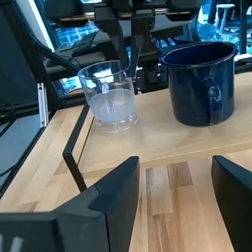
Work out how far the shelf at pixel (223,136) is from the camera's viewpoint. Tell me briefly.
The range from the camera to the shelf at pixel (223,136) is 286 millimetres.
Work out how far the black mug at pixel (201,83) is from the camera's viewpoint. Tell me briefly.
The range from the camera to the black mug at pixel (201,83) is 268 millimetres.
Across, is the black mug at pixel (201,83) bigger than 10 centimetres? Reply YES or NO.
NO
